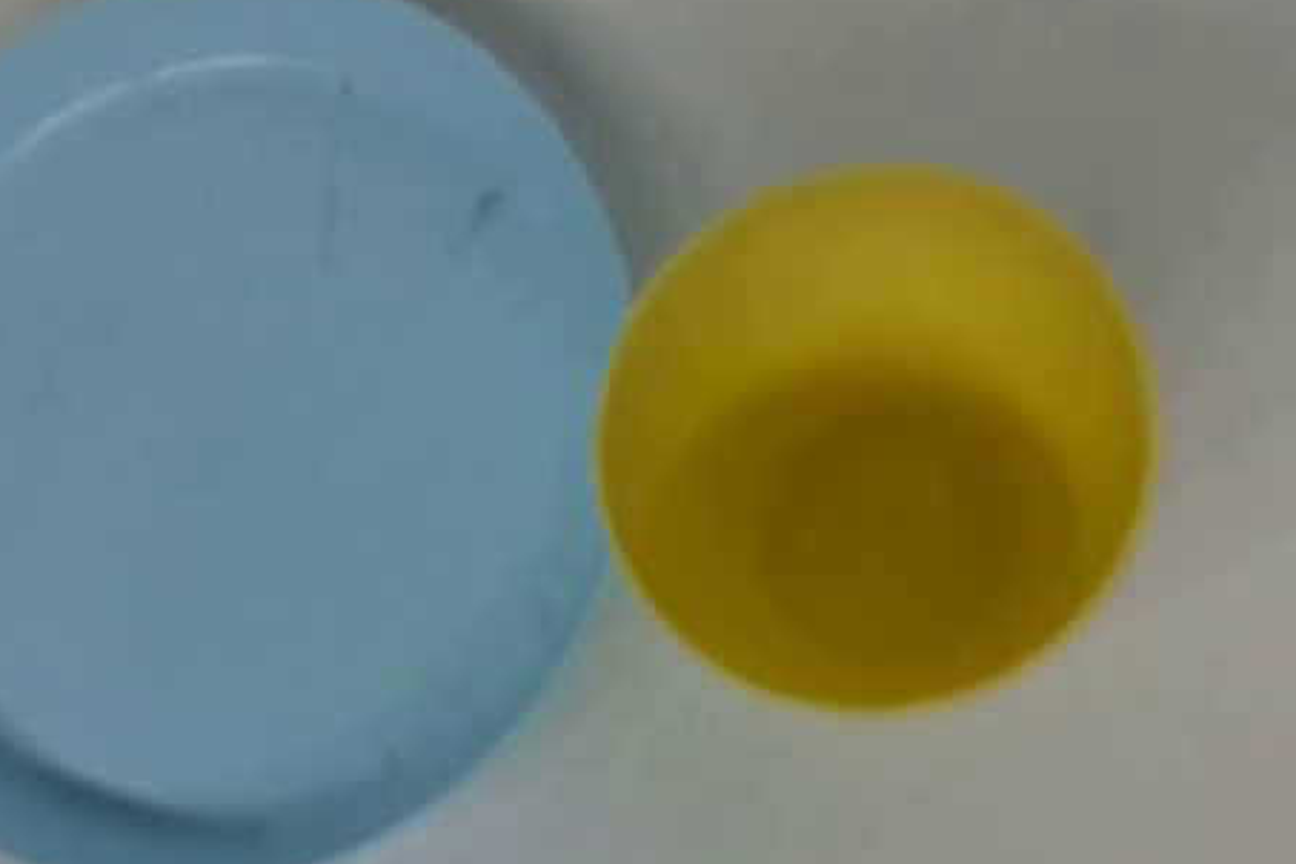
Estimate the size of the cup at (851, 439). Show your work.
Actual span ≈ 8.6 cm
Endpoints: (599, 439), (1154, 439)
Span in the image = 1154 − 599 = 555 px
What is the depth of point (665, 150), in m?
0.342
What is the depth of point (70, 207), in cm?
37.6
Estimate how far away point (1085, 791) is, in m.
0.307
